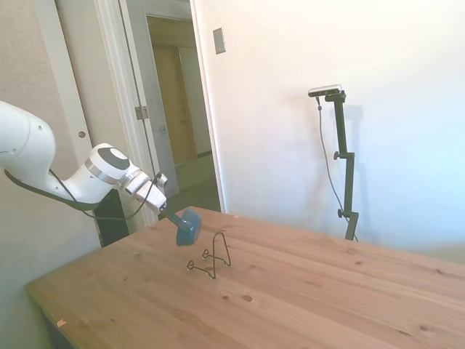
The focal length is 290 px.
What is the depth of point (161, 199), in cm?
76.7
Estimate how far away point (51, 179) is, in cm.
65.4
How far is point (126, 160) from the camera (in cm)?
76.9
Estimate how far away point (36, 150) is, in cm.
52.5
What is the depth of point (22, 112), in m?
0.512
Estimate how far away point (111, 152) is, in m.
0.744
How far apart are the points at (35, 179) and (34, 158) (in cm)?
6.8
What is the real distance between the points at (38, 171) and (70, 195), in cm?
14.6
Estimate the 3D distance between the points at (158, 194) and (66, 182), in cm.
22.8
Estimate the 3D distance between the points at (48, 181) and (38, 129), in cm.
14.6
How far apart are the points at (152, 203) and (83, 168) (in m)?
0.195
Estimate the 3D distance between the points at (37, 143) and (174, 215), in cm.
41.4
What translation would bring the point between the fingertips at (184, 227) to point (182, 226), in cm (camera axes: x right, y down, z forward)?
-0.5, -0.6, -0.9
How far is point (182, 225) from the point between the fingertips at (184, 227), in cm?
1.4
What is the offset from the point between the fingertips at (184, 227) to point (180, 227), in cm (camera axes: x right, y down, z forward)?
-1.1, -0.4, -1.1
